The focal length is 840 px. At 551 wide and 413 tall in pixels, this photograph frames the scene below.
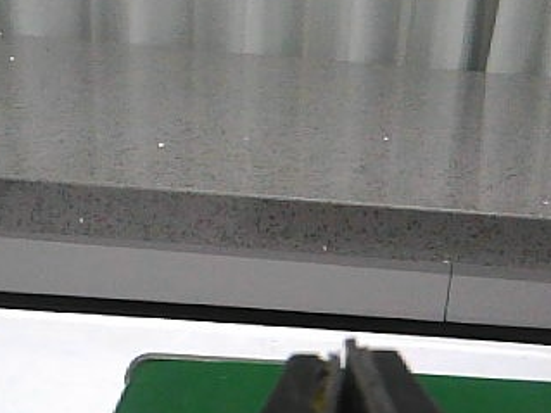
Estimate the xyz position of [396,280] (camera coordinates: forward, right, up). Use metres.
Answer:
(0.588, 0.085, -0.052)

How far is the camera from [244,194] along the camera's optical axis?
0.575 meters

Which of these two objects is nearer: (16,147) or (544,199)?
(544,199)

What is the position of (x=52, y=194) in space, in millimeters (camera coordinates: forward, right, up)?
(584, -149, 8)

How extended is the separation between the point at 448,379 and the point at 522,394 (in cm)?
3.5

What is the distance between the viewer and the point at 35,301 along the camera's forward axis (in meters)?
0.618

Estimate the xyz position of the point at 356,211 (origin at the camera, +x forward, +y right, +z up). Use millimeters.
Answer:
(568, 55, -3)

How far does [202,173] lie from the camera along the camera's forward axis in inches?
24.13

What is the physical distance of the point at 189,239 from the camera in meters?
0.588

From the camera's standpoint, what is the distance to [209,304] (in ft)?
1.998

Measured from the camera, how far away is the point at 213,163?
64.4 cm

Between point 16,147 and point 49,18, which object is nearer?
point 16,147

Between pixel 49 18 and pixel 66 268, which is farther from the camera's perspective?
pixel 49 18

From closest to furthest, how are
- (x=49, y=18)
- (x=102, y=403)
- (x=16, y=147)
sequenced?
(x=102, y=403), (x=16, y=147), (x=49, y=18)

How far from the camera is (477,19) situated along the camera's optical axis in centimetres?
114.7

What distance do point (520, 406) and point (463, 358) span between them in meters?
0.187

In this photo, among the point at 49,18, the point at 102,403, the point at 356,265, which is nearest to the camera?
the point at 102,403

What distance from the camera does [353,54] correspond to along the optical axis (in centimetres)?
115.5

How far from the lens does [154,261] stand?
1.964 ft

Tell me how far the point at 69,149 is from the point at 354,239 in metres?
0.232

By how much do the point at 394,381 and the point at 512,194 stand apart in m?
0.522

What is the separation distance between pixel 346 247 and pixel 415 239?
4.8 centimetres

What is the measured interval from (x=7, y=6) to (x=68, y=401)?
2.632ft
